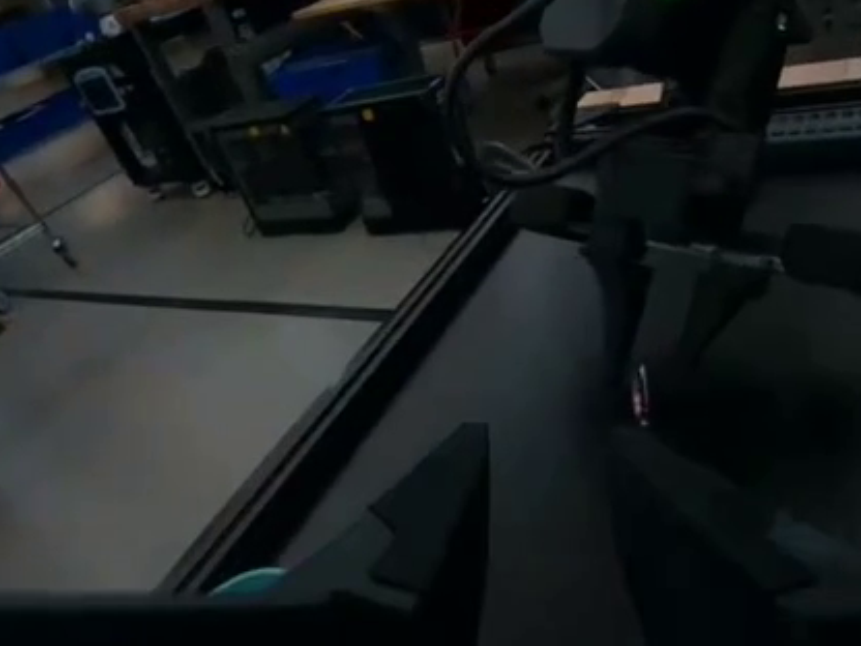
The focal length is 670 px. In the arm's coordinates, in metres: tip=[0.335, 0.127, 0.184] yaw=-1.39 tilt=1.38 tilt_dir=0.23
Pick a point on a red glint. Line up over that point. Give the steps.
Red glint: at (638, 392)
Spot straight below the gripper: below the picture
Gap right in the picture ≈ 0.038 m
Gap up in the picture ≈ 0.222 m
Picture right, in the arm's axes = (cos(yaw), sin(yaw)) = (cos(-1.39), sin(-1.39)) = (0.180, -0.984)
Picture up, in the arm's axes = (-sin(yaw), cos(yaw)) = (0.984, 0.180)
Move = gap right * picture right + gap up * picture up = 0.038 * (0.180, -0.984) + 0.222 * (0.984, 0.180) = (0.225, 0.003) m
Target = tip + move = (0.335, 0.127) + (0.225, 0.003) = (0.560, 0.130) m
Distance to move = sqrt(0.225^2 + 0.003^2) = 0.225 m
Lined up already (within 0.02 m)? 0.225 >= 0.02, so no
